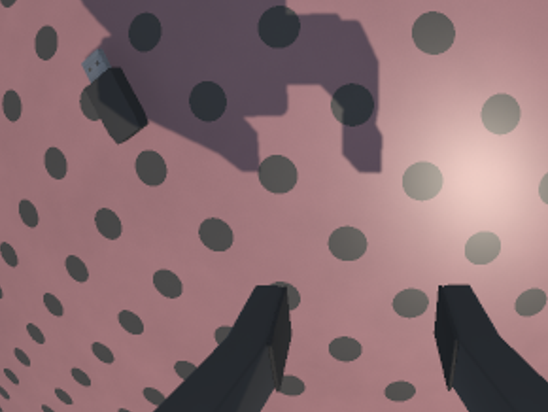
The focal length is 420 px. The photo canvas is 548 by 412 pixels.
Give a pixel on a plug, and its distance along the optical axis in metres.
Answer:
[114,99], 0.178 metres

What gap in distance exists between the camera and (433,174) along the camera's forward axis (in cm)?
16.9

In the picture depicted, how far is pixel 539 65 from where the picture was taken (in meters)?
0.141

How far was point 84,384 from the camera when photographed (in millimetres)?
278

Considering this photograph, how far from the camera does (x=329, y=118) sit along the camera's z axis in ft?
0.558
